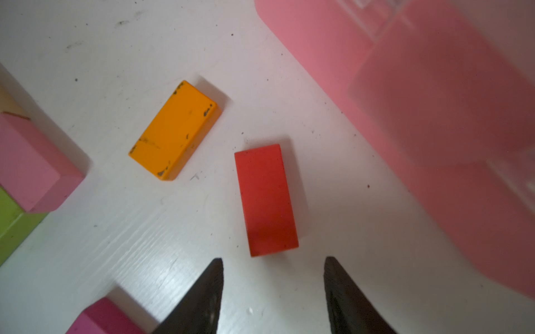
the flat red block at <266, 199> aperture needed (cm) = 3.0
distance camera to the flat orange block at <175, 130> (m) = 0.122
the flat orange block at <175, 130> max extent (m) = 0.058
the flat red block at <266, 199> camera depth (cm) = 11.5
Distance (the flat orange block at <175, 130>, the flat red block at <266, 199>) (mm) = 73
